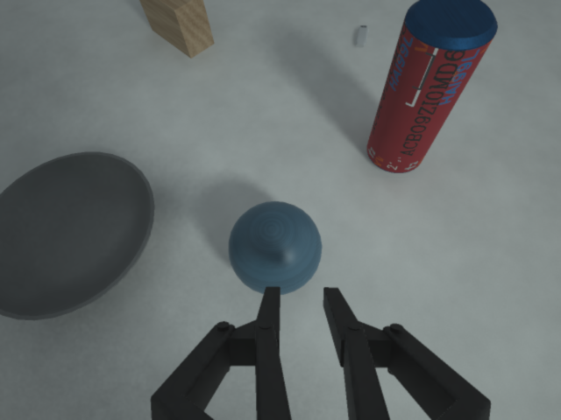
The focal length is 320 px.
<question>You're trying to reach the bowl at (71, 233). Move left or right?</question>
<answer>Left.</answer>
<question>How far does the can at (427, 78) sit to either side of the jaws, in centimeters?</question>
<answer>Right: 8.2 centimeters.</answer>
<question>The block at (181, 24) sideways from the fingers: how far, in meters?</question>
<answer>Left: 0.122 meters.</answer>
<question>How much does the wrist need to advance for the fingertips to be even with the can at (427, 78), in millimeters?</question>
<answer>Approx. 61 millimeters.</answer>
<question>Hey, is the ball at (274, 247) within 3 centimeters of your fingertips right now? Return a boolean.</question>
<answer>False</answer>
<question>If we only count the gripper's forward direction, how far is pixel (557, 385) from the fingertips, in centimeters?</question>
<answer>Approx. 4.7 centimeters.</answer>
